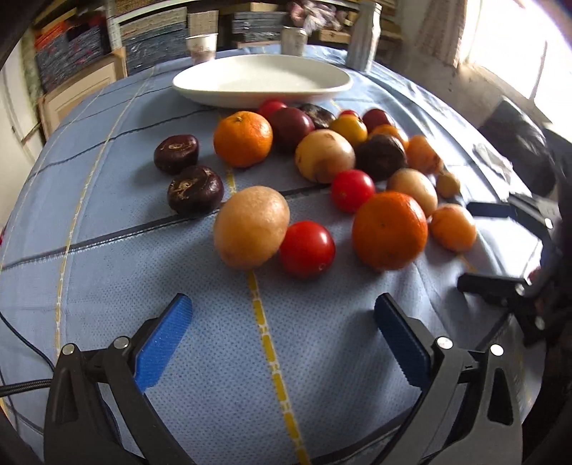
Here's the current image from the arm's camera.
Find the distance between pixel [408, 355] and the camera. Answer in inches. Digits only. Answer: 2.7
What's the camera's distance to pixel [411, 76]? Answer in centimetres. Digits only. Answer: 112.2
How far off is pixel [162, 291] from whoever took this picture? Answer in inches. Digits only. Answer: 4.4
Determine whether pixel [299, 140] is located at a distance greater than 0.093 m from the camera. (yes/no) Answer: yes
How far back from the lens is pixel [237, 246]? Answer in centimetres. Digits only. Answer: 10.6
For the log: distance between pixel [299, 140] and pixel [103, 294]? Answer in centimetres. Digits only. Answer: 19.1
